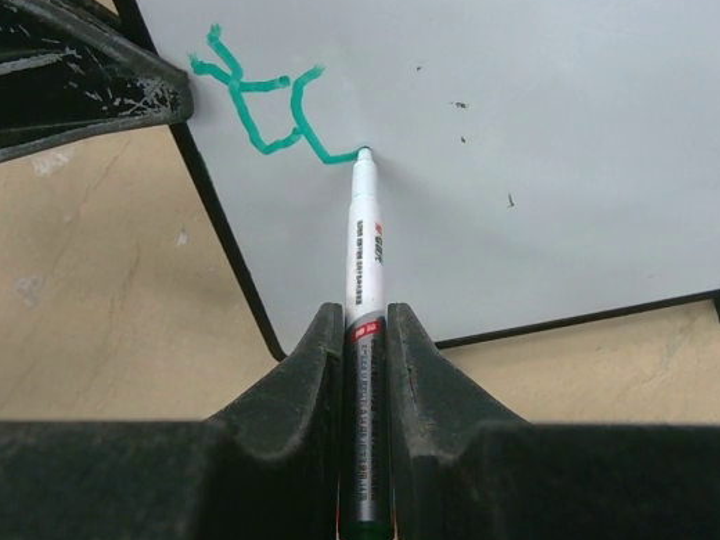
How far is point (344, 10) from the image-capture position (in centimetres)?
16.5

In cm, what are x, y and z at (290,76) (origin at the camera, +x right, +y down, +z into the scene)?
(-2.1, -5.8, 17.9)

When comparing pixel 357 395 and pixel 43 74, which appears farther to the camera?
pixel 43 74

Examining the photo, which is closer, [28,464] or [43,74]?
[28,464]

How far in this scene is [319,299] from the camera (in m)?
0.253

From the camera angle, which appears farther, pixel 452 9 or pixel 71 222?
pixel 71 222

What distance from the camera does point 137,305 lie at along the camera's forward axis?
317mm

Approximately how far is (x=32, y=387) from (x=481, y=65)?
274mm

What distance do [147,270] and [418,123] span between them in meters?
0.187

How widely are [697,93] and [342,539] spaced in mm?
183

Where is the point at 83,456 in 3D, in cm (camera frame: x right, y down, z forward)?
(-1.6, 1.1, 3.4)

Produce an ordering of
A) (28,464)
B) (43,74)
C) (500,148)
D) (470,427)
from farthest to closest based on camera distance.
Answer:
1. (500,148)
2. (43,74)
3. (470,427)
4. (28,464)

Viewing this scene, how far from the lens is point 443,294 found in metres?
0.258

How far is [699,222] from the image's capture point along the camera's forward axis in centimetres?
24.1

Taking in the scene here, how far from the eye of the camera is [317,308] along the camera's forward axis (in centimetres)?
25.7

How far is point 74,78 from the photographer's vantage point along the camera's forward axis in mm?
159

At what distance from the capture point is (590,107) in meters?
0.197

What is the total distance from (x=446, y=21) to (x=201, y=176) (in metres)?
0.093

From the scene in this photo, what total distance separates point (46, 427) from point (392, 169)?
0.180m

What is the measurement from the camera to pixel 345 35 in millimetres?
171

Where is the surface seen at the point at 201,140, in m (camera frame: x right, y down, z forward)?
(-0.050, -0.041, 0.192)

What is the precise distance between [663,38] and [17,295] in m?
0.320

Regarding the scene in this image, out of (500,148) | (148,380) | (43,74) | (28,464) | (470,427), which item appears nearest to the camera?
(28,464)
